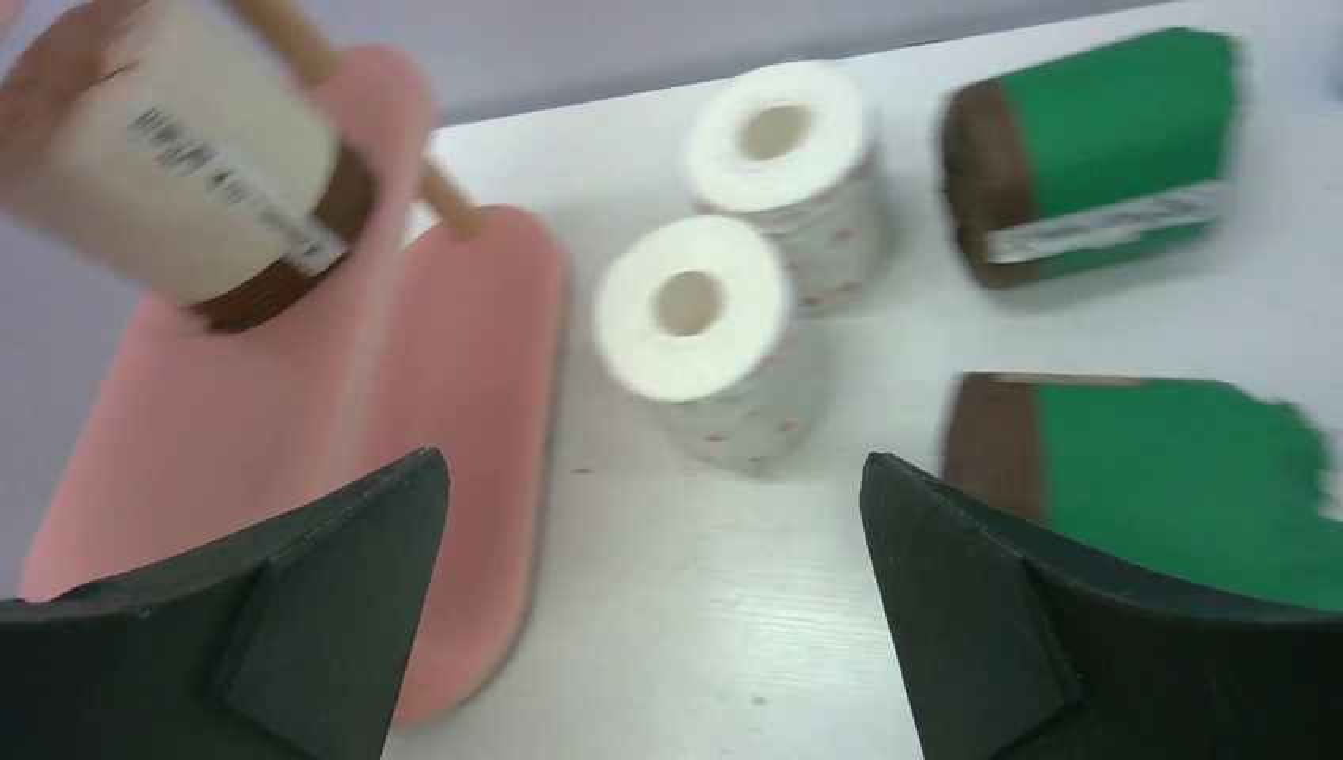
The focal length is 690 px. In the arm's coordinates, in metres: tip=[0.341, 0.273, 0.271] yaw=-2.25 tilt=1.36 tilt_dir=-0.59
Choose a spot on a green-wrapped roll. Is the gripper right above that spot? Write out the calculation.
Green-wrapped roll: pixel (1088, 135)
Where the gripper would land: (840, 622)
Error right in the image ~ 0.159 m
Error up in the image ~ 0.206 m
Image right, in the arm's axes = (cos(yaw), sin(yaw)) = (cos(-2.25), sin(-2.25)) = (-0.628, -0.778)
Image up, in the arm's axes = (-sin(yaw), cos(yaw)) = (0.778, -0.628)
Move = error right * image right + error up * image up = 0.159 * (-0.628, -0.778) + 0.206 * (0.778, -0.628) = (0.060, -0.253) m
New position = tip + move = (0.341, 0.273) + (0.060, -0.253) = (0.401, 0.020) m
Distance to move = sqrt(0.060**2 + (-0.253)**2) = 0.260 m
Lined up (within 0.02 m)? 0.260 >= 0.02, so no
